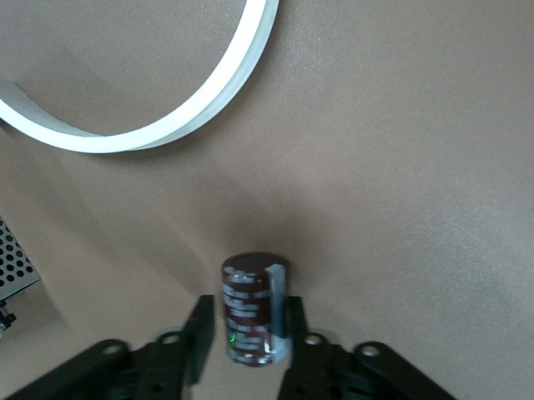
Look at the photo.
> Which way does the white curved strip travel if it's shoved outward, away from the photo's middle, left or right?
left
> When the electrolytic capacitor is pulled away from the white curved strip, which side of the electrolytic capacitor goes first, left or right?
right
